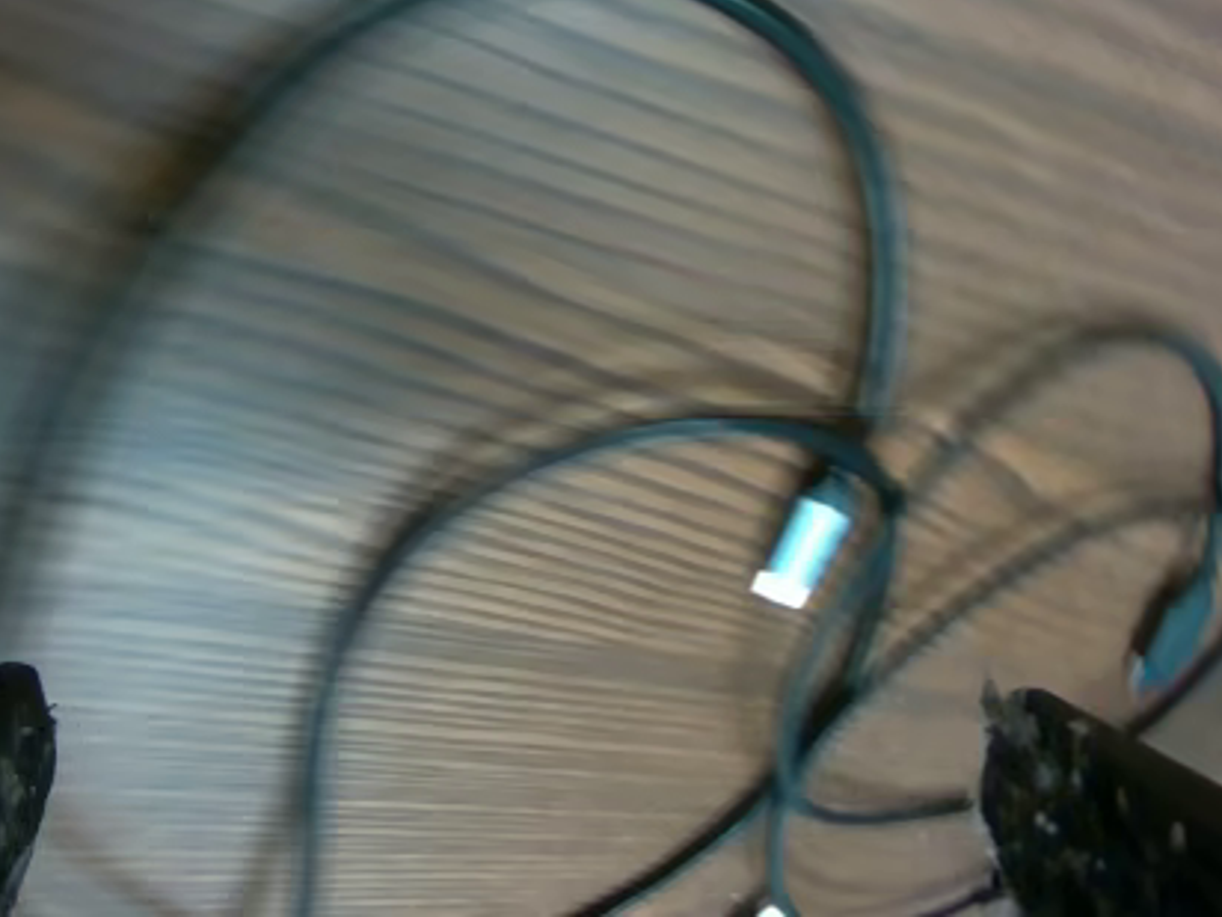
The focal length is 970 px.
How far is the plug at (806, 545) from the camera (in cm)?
21.2
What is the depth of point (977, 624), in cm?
24.6
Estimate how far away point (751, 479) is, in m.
0.188
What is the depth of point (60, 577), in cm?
14.8
